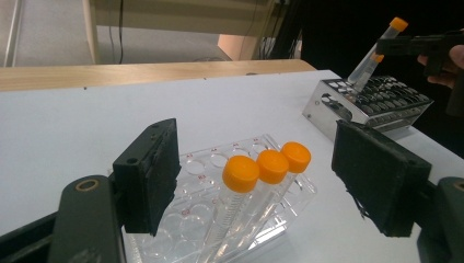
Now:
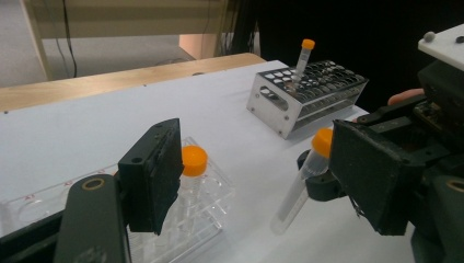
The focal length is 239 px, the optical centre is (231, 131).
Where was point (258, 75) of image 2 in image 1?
[322, 82]
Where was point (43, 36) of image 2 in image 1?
[98, 23]
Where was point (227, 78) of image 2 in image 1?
[281, 81]
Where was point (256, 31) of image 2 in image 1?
[299, 39]
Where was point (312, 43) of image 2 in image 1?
[381, 56]
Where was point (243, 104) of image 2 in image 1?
[298, 110]
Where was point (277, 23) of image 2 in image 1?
[323, 33]
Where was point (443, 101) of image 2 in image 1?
out of view
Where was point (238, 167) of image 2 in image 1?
hidden
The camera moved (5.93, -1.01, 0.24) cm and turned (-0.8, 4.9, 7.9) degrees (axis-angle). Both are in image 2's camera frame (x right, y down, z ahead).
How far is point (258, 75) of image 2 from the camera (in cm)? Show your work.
Match in image 1: (322, 82)
Lens distortion: small
Without the rotation = (322, 82) rotated by (0.8, -4.9, -7.9) degrees = (292, 69)
Parallax in x = 292 - 258 = 34 px
Pixels from centre = 292 - 231 = 61 px
Depth = (focal length * move right - pixels from centre * move ahead) / parallax = (239 * 5.93 - 61 * 0.24) / 34 = (1417.27 - 14.64) / 34 = 1402.63 / 34 = 41.3 cm
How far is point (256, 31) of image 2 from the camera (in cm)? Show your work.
Match in image 1: (299, 39)
Lens distortion: small
Without the rotation = (299, 39) rotated by (0.8, -4.9, -7.9) degrees = (265, 30)
Parallax in x = 265 - 256 = 9 px, too small to triangulate
Depth ≈ 155.4 cm
